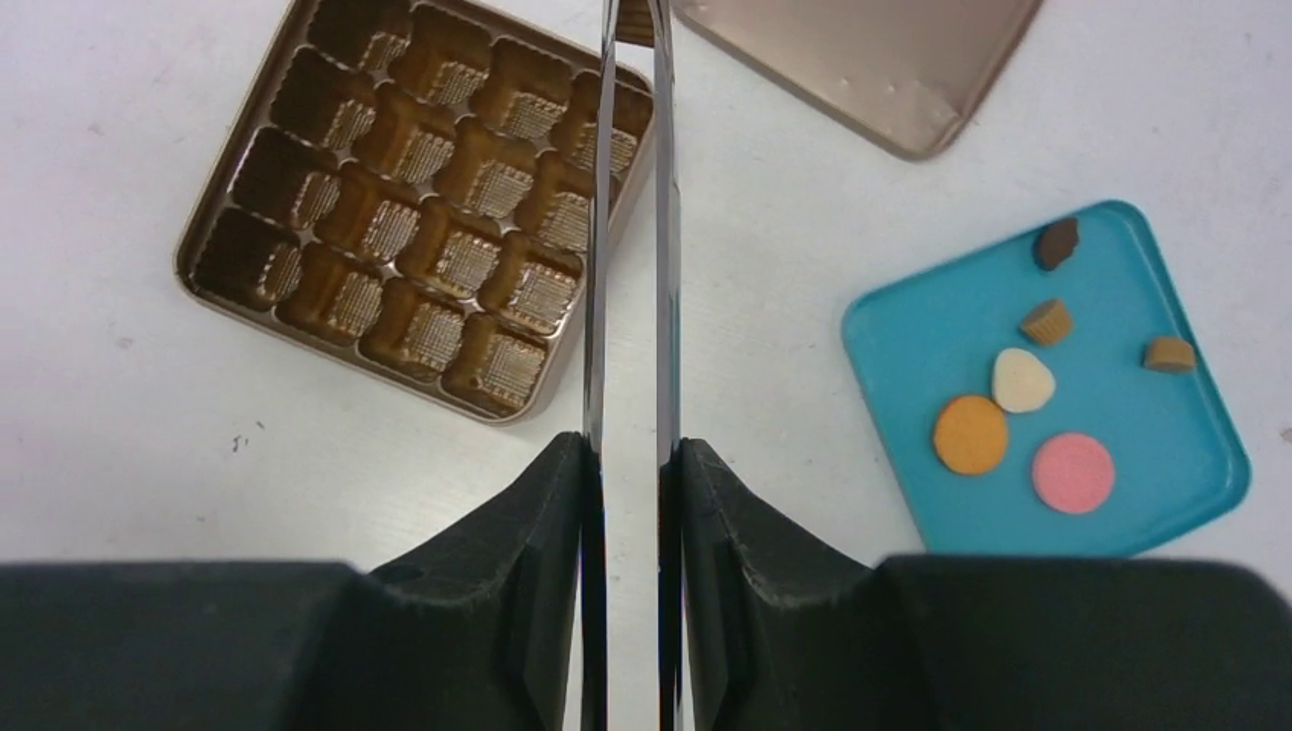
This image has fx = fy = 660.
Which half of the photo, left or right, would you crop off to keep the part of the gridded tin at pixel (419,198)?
Right.
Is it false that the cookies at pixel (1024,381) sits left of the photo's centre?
Yes.
